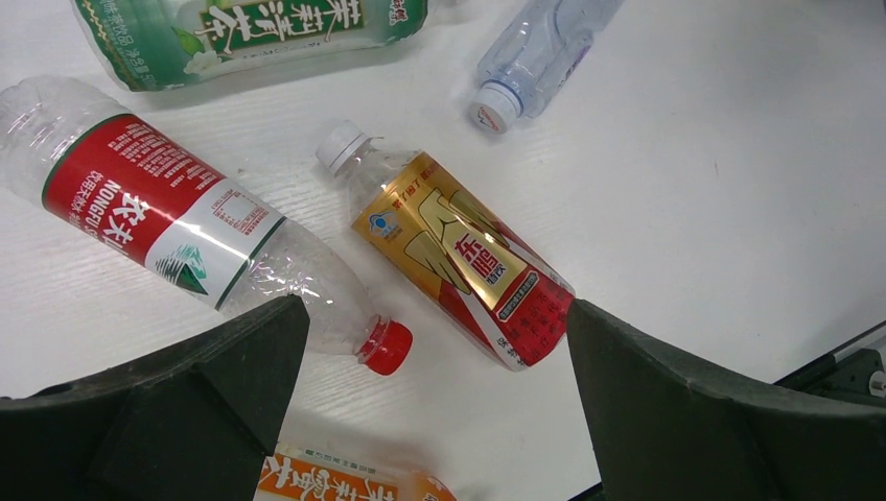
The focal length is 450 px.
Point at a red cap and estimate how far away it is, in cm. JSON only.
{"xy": [382, 354], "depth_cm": 26.3}
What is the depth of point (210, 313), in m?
0.273
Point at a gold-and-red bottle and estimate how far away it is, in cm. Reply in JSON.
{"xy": [466, 260], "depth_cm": 25.7}
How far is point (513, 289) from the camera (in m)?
0.265
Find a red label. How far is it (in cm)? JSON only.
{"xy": [127, 182], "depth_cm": 20.6}
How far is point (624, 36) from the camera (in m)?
0.380
